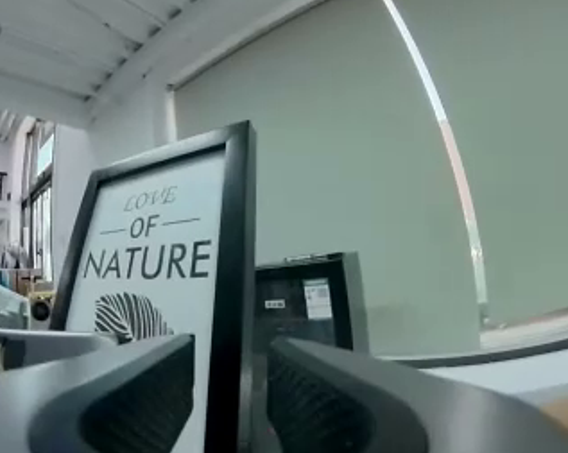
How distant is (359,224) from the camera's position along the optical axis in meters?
1.394

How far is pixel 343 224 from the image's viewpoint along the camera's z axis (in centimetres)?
143.0

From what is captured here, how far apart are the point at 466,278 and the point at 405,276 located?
280 mm

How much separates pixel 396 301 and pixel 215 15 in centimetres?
211.6

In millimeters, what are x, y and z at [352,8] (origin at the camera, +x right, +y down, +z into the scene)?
(472, -1310, 1382)

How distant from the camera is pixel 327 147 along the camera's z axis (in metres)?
1.472

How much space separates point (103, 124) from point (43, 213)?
3281 millimetres

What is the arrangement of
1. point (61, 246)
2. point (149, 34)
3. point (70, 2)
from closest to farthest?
point (70, 2)
point (149, 34)
point (61, 246)

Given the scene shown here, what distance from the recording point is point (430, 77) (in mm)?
1225

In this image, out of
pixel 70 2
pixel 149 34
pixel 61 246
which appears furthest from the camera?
pixel 61 246

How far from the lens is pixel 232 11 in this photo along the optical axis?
1549 mm

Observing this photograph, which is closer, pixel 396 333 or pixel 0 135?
pixel 396 333

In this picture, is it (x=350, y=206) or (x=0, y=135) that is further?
(x=0, y=135)

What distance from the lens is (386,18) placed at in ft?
4.272

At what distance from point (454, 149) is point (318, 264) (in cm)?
97.1

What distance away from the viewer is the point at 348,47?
140.4 cm

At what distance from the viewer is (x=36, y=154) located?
172.67 inches

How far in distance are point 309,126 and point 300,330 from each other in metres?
1.164

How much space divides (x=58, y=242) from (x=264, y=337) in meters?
3.351

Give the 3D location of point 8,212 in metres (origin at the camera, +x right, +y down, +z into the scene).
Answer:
(-6.850, -0.243, 4.674)

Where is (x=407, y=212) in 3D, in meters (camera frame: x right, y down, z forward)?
(0.597, -0.063, 1.294)

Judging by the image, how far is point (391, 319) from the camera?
4.302 feet

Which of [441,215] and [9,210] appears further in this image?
[9,210]
